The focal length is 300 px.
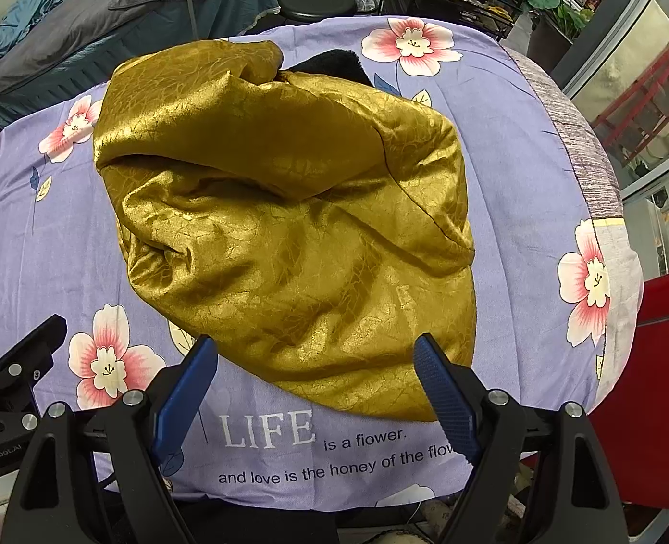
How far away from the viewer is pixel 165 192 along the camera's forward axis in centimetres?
16.1

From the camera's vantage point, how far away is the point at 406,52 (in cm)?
37.4

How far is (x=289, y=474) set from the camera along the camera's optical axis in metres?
0.254

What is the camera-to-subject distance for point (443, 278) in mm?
282

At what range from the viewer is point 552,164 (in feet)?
0.984

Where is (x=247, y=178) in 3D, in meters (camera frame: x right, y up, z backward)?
(-0.055, 0.059, -0.176)

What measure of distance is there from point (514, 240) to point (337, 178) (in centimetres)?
22.9

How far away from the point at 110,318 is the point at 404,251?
0.345m

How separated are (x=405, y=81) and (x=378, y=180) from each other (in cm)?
23.6

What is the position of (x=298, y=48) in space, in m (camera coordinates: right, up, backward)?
(-0.051, 0.358, -0.375)

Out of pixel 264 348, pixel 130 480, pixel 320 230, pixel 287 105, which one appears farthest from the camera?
pixel 320 230

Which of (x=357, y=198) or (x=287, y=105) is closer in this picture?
(x=287, y=105)

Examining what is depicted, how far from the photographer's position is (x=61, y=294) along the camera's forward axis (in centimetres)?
28.0

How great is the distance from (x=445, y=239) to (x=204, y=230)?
20.5 centimetres

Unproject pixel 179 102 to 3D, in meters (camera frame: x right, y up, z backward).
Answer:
(-0.088, 0.097, -0.132)

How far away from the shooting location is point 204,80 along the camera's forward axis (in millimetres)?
131

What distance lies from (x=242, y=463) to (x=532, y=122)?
0.566 m

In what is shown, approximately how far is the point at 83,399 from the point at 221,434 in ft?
0.659

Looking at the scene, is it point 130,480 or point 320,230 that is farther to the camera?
point 320,230

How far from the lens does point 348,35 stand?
14.44 inches

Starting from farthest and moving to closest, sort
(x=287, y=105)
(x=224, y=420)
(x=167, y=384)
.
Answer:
(x=224, y=420) → (x=287, y=105) → (x=167, y=384)

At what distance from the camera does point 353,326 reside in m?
0.219

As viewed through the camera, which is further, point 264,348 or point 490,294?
point 490,294
